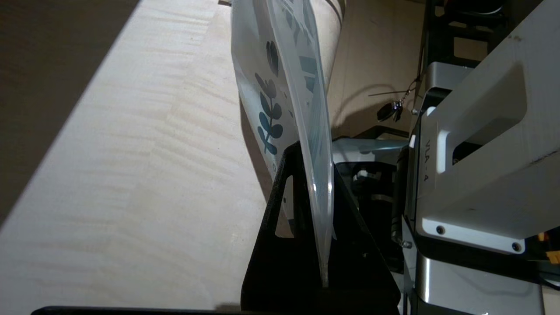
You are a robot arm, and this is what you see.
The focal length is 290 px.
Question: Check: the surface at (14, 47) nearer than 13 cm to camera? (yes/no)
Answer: No

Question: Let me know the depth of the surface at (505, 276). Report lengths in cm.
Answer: 34.5 cm

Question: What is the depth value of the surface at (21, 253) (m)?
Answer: 0.200 m

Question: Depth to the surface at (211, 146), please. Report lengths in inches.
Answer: 9.5 in

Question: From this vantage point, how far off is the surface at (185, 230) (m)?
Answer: 0.215 m

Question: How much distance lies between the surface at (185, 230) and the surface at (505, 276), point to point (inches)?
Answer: 15.0 in

